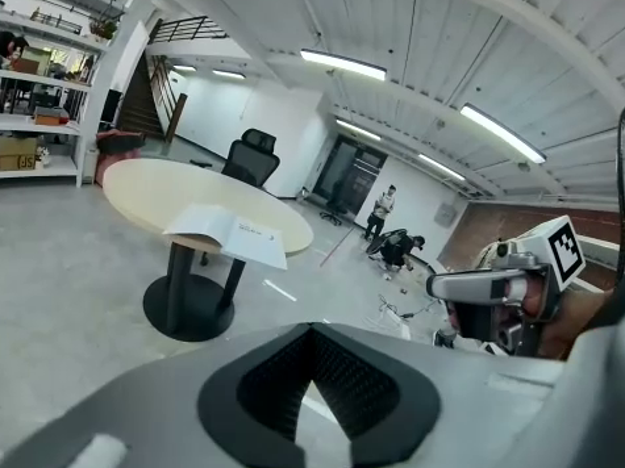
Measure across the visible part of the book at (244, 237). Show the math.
Actual size ≈ 33.5 cm
Opposite edges: (180, 215), (283, 251)
Size in the image = √((283 − 180)² + (251 − 215)²) = 109 px
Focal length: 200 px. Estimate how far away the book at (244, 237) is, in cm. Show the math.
Distance = focal length × actual size ÷ size in the image = 200 × 33.5 ÷ 109 = 61.5 cm
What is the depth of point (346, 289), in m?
2.197
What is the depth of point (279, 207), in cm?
117.6
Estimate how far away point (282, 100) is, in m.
4.324
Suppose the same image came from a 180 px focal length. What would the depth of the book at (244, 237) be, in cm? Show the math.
Distance = focal length × actual size ÷ size in the image = 180 × 33.5 ÷ 109 = 55.3 cm
